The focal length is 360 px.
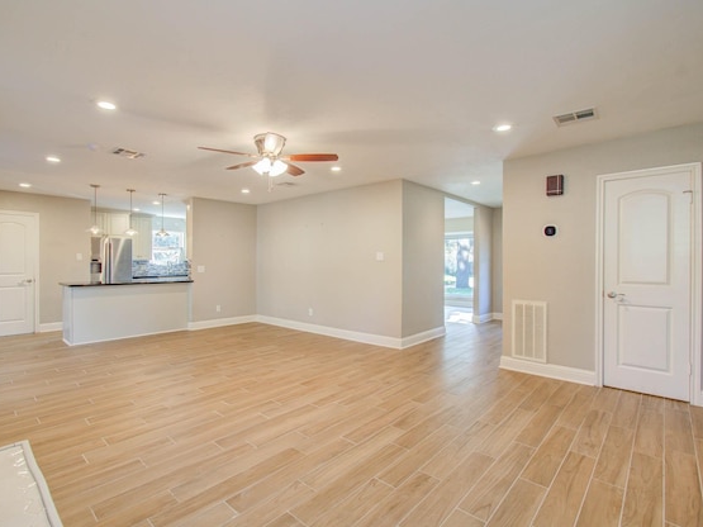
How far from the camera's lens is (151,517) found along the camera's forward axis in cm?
182

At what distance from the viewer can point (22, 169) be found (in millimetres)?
4734

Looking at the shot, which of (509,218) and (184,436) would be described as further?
(509,218)

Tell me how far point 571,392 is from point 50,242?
873 cm

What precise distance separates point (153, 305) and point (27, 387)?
2786mm

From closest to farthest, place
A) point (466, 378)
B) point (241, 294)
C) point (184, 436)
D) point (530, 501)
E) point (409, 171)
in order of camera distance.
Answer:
1. point (530, 501)
2. point (184, 436)
3. point (466, 378)
4. point (409, 171)
5. point (241, 294)

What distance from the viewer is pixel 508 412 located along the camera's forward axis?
127 inches

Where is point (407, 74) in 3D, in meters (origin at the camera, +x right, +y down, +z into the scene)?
(0.38, -1.29, 2.48)

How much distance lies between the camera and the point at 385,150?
413 cm

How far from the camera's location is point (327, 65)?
2.35m

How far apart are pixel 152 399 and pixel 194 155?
2730 mm

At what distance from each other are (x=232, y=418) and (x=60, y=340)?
4.84 meters

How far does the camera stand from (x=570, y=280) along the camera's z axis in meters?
4.08

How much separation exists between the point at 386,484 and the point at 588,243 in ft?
10.9

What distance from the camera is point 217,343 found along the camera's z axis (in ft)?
18.9

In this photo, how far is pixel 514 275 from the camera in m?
4.46

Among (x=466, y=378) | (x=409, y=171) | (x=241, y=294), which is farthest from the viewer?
(x=241, y=294)

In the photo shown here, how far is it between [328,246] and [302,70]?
13.9 feet

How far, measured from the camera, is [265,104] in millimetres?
2901

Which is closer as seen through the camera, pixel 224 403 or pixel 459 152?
pixel 224 403

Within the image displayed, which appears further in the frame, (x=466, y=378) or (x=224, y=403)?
(x=466, y=378)

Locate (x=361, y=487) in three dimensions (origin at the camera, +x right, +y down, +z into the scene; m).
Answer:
(0.06, 1.31, 2.13)

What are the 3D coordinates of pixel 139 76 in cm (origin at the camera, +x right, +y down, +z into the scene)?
(-147, -129, 244)
